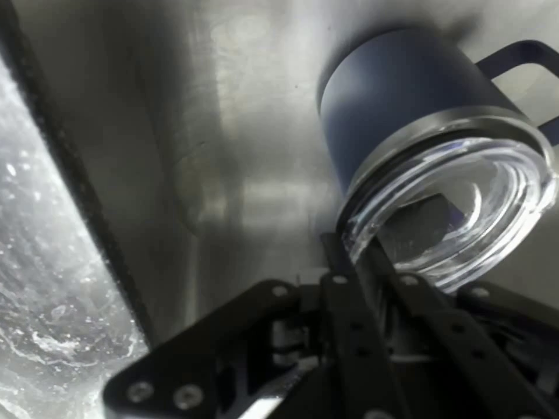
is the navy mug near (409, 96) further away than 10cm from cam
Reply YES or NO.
YES.
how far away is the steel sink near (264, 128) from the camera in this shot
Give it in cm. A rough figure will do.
27cm.
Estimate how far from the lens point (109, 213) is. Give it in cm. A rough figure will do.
14cm.
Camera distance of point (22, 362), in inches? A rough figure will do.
7in.
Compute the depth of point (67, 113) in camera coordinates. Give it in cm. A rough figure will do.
12cm.
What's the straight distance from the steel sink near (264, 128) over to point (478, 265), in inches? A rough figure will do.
6in.
